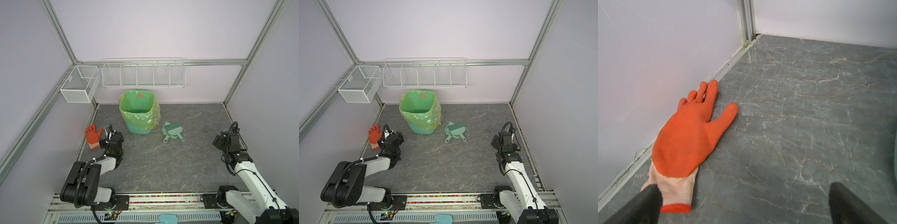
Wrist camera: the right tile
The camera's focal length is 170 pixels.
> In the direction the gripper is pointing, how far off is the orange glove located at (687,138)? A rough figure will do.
14 cm in the pointing direction.
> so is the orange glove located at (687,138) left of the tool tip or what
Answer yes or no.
yes
